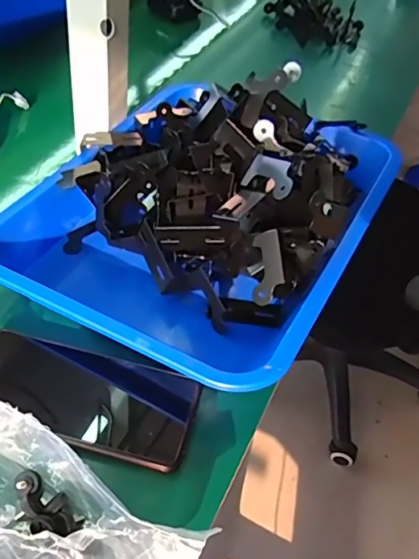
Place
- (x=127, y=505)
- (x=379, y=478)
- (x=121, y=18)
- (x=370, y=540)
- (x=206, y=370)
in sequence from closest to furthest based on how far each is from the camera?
(x=127, y=505) < (x=206, y=370) < (x=121, y=18) < (x=370, y=540) < (x=379, y=478)

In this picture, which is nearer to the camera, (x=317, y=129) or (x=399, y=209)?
(x=317, y=129)

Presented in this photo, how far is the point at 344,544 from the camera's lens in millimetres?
1014

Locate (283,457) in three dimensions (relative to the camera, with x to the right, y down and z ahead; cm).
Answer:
(17.1, 41.4, 114.2)

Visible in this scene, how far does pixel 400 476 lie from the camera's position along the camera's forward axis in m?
1.16

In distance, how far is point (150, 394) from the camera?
37.9cm

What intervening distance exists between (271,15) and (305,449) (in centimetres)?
85.9

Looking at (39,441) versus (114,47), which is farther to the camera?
(114,47)

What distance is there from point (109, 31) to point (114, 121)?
3.26 inches

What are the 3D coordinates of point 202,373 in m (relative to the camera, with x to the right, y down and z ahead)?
(-0.005, 0.062, 0.326)

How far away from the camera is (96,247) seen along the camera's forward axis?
47.0 centimetres

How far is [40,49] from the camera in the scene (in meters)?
0.76

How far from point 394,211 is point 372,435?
52.2 centimetres

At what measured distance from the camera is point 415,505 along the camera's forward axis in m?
1.10

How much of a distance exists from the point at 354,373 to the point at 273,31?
78.6 cm

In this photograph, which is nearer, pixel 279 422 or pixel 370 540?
pixel 370 540

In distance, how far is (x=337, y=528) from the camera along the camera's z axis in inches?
40.97

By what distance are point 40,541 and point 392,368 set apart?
1213 millimetres

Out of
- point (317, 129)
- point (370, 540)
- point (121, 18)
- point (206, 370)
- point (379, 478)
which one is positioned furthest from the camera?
point (379, 478)

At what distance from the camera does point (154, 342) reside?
1.120 ft

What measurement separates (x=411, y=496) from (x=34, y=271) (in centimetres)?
103.5

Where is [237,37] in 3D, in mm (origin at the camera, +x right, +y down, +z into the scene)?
(41, -384, 917)

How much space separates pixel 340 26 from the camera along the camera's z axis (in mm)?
912
